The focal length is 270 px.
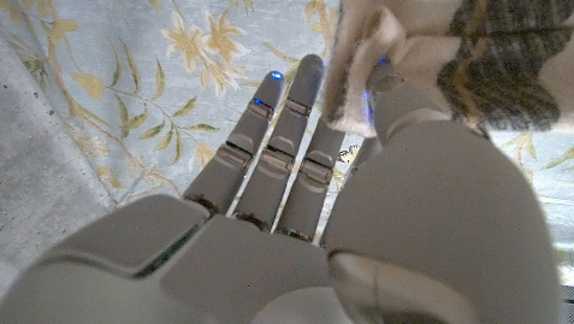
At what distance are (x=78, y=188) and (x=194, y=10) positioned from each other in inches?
17.42

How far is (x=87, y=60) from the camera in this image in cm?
41.3

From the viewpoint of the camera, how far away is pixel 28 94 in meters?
0.486

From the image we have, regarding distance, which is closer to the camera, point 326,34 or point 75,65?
point 326,34

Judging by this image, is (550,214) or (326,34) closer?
(326,34)

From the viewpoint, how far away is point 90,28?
1.249ft

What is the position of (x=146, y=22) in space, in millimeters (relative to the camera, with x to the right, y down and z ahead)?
(-173, -160, 359)

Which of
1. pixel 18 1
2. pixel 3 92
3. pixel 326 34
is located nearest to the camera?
pixel 326 34

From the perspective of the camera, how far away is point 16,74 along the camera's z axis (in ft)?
1.530

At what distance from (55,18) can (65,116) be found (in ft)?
0.523

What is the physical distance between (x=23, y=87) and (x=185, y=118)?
271 mm

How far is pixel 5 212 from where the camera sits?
0.460m

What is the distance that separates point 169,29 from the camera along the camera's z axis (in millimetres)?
358

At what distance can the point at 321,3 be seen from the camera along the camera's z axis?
11.90 inches

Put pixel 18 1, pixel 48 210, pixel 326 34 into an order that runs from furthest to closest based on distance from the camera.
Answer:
pixel 48 210 → pixel 18 1 → pixel 326 34

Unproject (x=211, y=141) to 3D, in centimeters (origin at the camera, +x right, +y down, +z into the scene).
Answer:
(-12.3, -3.0, 46.0)

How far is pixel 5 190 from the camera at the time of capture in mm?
459

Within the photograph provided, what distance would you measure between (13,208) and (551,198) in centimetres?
87.1

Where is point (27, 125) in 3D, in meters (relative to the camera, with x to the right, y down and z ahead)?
(-0.421, -0.053, 0.485)

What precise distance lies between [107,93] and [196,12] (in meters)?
0.208

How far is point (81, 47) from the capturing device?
0.401 m

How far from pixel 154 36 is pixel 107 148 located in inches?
9.88

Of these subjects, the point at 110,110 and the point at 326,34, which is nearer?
the point at 326,34
